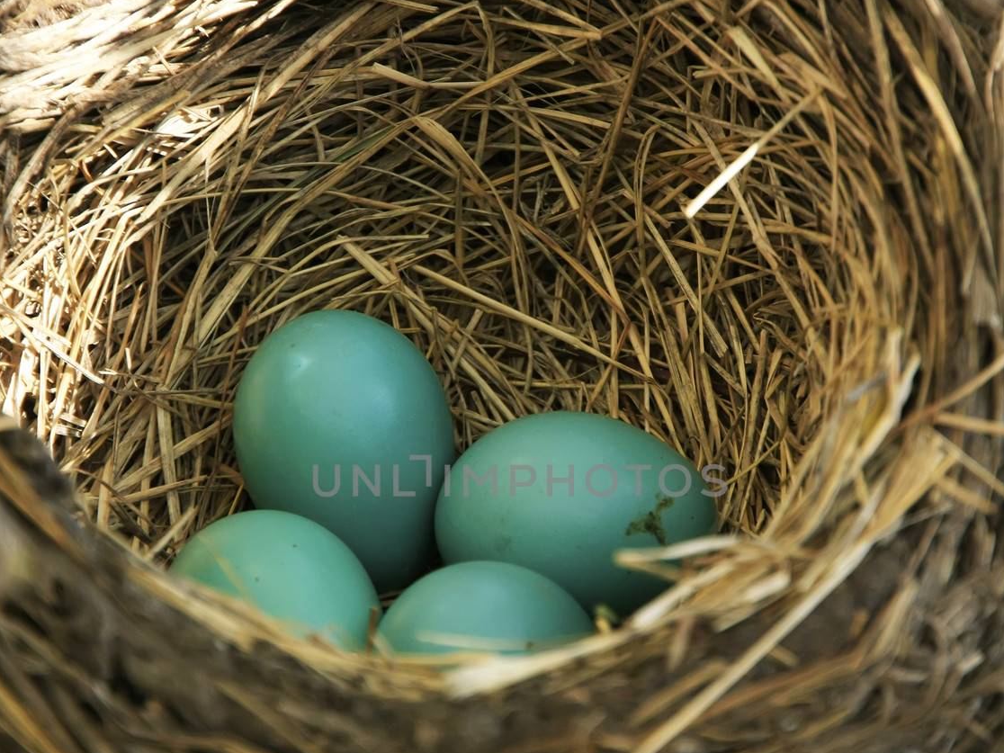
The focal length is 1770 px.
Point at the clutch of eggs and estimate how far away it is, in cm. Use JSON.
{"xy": [430, 500], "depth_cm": 19.4}
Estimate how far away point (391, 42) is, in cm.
20.1
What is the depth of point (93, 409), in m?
0.191
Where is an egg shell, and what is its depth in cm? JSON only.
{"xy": [578, 505], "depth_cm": 17.8}
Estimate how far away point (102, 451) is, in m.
0.192
